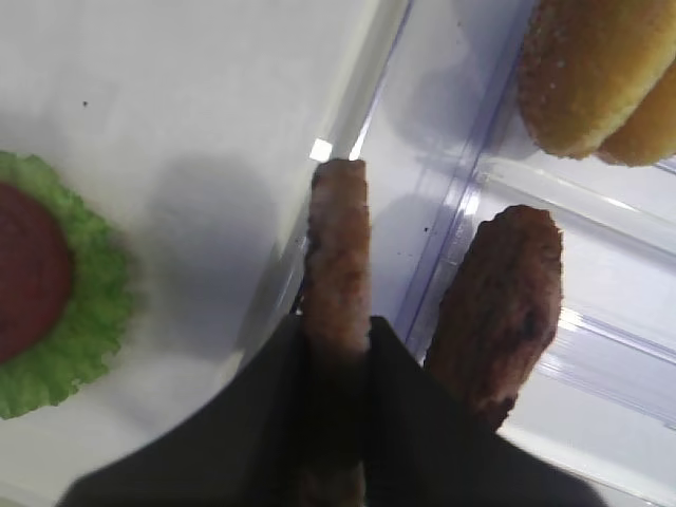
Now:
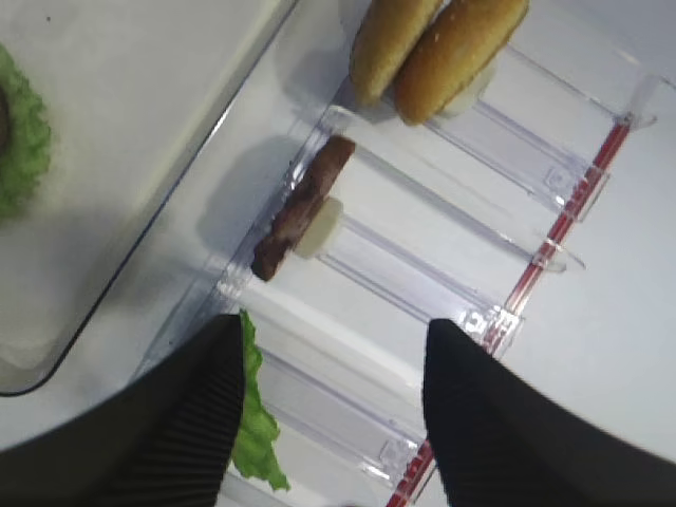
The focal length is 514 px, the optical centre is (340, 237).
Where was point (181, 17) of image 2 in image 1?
[252, 67]
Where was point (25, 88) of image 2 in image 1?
[79, 208]
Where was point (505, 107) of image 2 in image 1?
out of view
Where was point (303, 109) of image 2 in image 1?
[430, 154]
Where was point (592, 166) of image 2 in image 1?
out of view
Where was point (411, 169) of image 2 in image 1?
[588, 205]
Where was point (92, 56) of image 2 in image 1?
[151, 142]
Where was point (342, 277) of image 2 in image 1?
hidden
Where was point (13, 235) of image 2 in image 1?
[101, 385]
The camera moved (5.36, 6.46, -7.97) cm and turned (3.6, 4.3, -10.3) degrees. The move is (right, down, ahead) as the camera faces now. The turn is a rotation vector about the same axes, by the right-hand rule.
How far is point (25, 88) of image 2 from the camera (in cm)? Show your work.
In image 1: (79, 208)
Lens distortion: small
With the camera's turn undone = (79, 208) rotated by (-3.6, -4.3, 10.3) degrees = (37, 188)
Disparity in y = 188 − 88 = 100 px
Pixels from centre = 188 − 237 = -49 px
Depth = (focal length × move down − pixels from centre × move ahead) / disparity = (514 × 6.46 − (-49) × (-7.97)) / 100 = (3320.44 − 390.53) / 100 = 2929.91 / 100 = 29.3 cm
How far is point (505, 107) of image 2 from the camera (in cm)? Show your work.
In image 1: out of view, so can't triangulate
Estimated depth ≈ 34.2 cm
